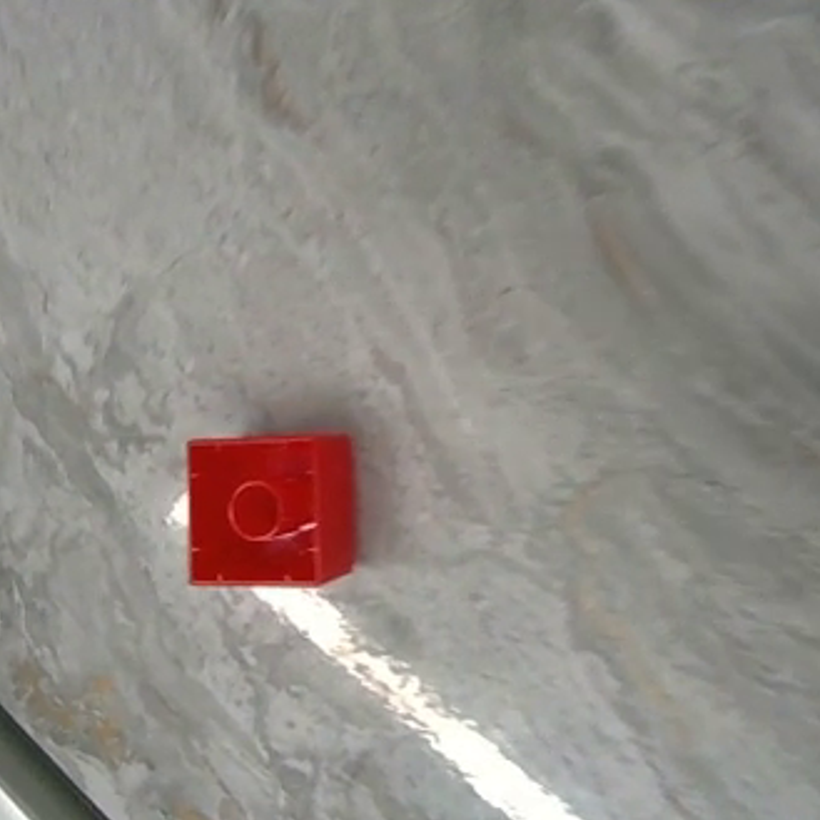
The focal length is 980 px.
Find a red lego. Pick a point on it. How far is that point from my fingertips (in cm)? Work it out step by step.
Where the fingertips would meet: pixel (405, 671), depth ≈ 9.3 cm
Red lego: pixel (272, 494), depth ≈ 21.2 cm
Ahead = object depth - fingertip depth = 21.2 - 9.3 = 11.9 cm
Right of the fingertips ≈ -2.8 cm
Down from the fingertips ≈ 0.6 cm
Total distance = √(ahead² + right² + down²) = √(11.9² + (-2.8)² + 0.6²) = 12.2 cm
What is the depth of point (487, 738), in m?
0.211
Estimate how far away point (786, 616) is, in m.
0.195
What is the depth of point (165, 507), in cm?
24.2
